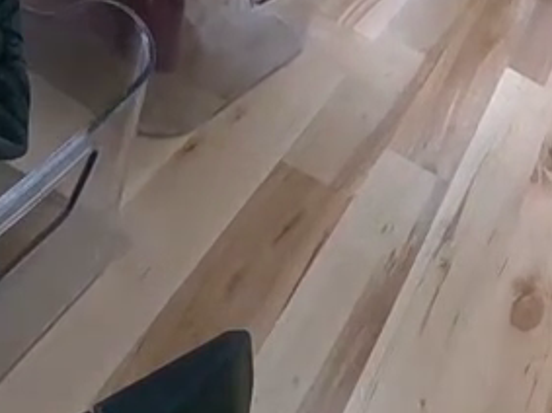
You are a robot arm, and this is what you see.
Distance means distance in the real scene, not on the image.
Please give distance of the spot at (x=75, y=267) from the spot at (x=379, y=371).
Roughly 5.4 in in a straight line.
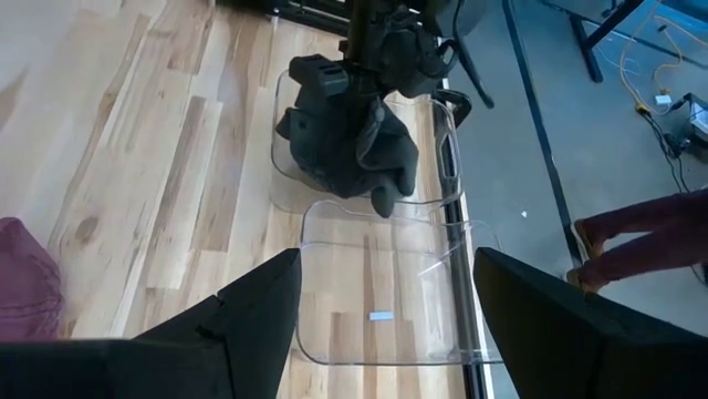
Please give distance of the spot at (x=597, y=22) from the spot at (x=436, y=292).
Roughly 142.0 in in a straight line.
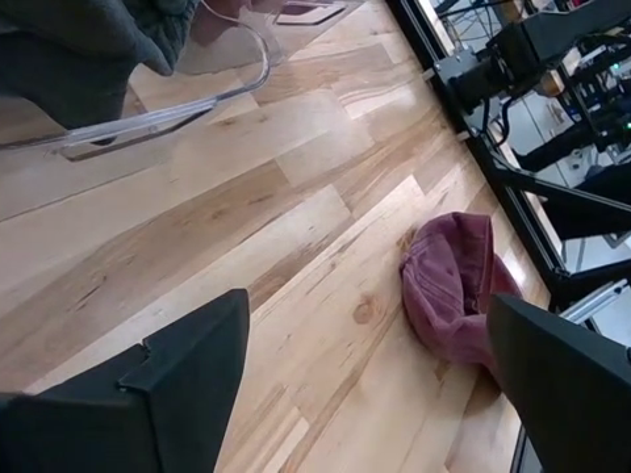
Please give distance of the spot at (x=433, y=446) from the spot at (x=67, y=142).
Roughly 14.6 in in a straight line.
